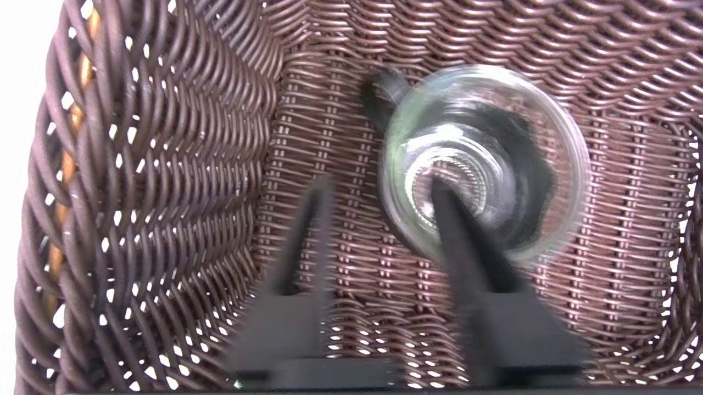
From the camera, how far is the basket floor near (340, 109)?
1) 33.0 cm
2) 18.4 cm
2) 18.4 cm
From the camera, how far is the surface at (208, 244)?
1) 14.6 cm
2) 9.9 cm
1) 14.6 cm
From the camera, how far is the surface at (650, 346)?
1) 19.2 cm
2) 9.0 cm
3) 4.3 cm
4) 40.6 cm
1) 19.2 cm
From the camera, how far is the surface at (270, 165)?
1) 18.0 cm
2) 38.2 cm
1) 18.0 cm
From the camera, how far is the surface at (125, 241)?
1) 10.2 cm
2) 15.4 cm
1) 10.2 cm
